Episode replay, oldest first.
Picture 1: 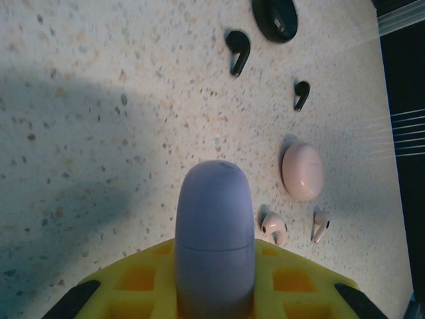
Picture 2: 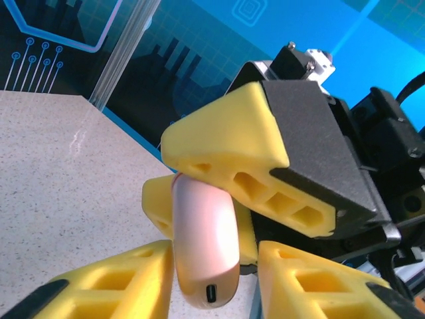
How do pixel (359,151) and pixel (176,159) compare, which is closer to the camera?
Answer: pixel (176,159)
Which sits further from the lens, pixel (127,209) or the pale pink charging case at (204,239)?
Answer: pixel (127,209)
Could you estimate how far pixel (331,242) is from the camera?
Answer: 11 cm
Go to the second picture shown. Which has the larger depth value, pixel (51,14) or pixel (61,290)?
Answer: pixel (51,14)
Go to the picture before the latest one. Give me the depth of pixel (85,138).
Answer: 10 cm
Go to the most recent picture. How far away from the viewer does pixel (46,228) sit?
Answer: 37 cm
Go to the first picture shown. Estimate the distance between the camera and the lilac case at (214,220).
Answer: 6 cm
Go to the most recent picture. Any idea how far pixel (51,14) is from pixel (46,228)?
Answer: 47 cm
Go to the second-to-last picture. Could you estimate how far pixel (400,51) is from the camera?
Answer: 69 cm
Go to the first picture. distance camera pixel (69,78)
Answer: 10 cm
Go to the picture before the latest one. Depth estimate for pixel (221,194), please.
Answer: 6 cm
